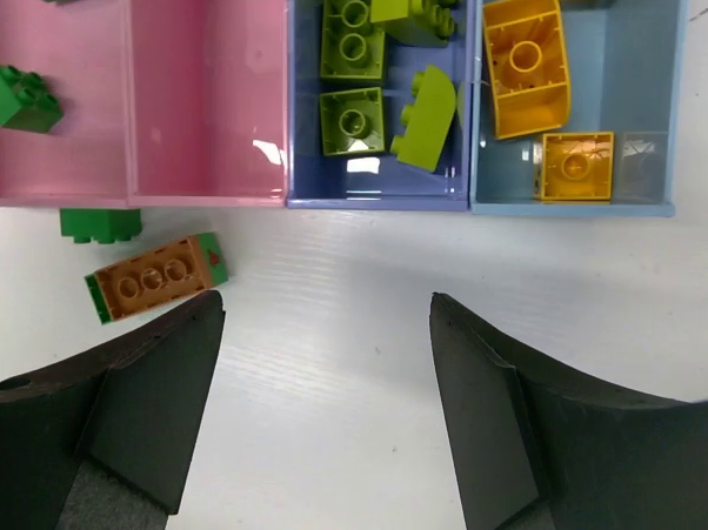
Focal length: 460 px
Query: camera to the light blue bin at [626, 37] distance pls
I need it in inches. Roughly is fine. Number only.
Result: 8
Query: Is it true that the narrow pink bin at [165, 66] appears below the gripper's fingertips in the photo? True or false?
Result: False
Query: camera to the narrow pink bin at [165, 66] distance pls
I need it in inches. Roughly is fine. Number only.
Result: 9
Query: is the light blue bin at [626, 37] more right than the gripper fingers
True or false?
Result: True
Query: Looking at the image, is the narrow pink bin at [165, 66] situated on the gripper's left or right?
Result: left
